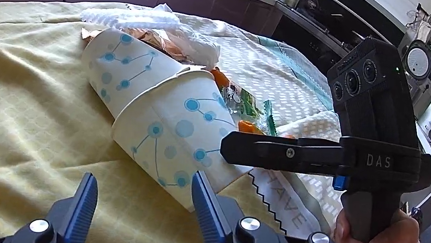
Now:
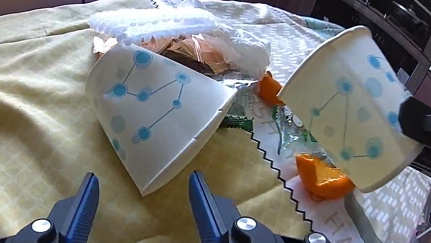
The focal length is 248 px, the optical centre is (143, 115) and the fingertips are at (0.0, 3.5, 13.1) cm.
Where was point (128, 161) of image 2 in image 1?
[111, 102]
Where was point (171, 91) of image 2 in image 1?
[144, 59]
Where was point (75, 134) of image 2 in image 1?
[69, 89]
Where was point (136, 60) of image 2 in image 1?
[122, 39]
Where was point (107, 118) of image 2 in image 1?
[99, 74]
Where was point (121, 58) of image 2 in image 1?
[111, 37]
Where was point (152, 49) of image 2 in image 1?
[132, 35]
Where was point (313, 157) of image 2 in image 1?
[248, 122]
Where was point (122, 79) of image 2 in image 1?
[112, 50]
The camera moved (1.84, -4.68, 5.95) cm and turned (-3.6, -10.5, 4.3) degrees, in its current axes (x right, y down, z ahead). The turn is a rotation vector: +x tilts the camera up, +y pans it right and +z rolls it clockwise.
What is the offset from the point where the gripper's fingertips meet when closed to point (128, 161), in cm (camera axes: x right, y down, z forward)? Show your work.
Same point in image 1: (111, 102)
Lens distortion: small
Corrected for the turn = (111, 102) rotated by (3.6, 10.5, -4.3) degrees = (155, 87)
Parallax in y = 87 - 161 = -74 px
Pixels from centre = 87 - 115 = -28 px
Depth = (focal length × move down - pixels from centre × move ahead) / parallax = (248 × (-4.68) - (-28) × 5.95) / (-74) = (-1160.64 - (-166.6)) / (-74) = -994.04 / (-74) = 13.4 cm
Right of the camera = (x - centre x) × depth / focal length = (128 - 143) × 13.4 / 248 = -0.8 cm
Down from the camera = (y - centre y) × depth / focal length = (161 - 115) × 13.4 / 248 = 2.5 cm
From the fingertips = (right, down, depth) - fingertips = (-0.8, 2.5, 13.4) - (0.0, 3.5, 13.1) = (-0.8, -1.0, 0.3) cm
Between the fingers? maybe
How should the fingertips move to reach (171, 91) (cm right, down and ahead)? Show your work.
Same point in image 1: (144, 59)
Lens distortion: small
Corrected for the turn = (144, 59) rotated by (3.6, 10.5, -4.3) degrees = (185, 40)
Parallax in y = 40 - 91 = -51 px
Pixels from centre = 40 - 115 = -75 px
Depth = (focal length × move down - pixels from centre × move ahead) / parallax = (248 × (-4.68) - (-75) × 5.95) / (-51) = (-1160.64 - (-446.25)) / (-51) = -714.39 / (-51) = 14.0 cm
Right of the camera = (x - centre x) × depth / focal length = (171 - 143) × 14.0 / 248 = 1.6 cm
Down from the camera = (y - centre y) × depth / focal length = (91 - 115) × 14.0 / 248 = -1.4 cm
From the fingertips = (right, down, depth) - fingertips = (1.6, -1.4, 14.0) - (0.0, 3.5, 13.1) = (1.6, -4.9, 0.9) cm
Between the fingers? no
